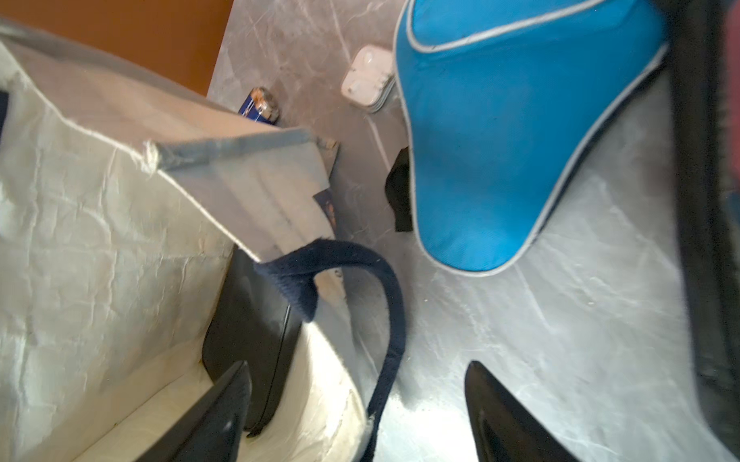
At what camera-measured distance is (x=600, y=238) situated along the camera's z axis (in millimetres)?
198

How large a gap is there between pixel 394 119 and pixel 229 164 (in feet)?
0.630

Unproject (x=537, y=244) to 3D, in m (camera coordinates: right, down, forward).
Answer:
(0.128, 0.009, 0.216)

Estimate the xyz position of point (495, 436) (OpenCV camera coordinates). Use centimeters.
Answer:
(3.6, 5.5, 8.2)

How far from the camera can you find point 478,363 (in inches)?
3.71

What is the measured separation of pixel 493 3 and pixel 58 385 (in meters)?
0.460

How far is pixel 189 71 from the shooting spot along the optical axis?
532mm

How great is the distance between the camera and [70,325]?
224 mm

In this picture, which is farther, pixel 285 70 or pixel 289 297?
pixel 285 70

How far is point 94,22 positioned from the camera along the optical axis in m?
0.410

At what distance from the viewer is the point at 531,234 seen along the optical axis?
0.190 metres

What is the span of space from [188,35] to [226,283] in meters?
0.486

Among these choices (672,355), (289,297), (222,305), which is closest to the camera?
(289,297)

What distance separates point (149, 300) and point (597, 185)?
0.421m

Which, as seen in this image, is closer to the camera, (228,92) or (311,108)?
(311,108)

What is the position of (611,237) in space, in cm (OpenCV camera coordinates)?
(16.5, 0.4, 19.5)

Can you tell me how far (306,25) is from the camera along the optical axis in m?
0.388

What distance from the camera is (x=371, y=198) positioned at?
0.970 feet

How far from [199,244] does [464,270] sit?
0.305m

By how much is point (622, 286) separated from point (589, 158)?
8.6 centimetres

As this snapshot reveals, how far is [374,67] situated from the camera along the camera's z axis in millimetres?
299

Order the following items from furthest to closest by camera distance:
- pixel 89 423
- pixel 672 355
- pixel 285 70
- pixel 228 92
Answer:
pixel 228 92 → pixel 285 70 → pixel 89 423 → pixel 672 355

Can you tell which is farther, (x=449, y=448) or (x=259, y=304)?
(x=259, y=304)
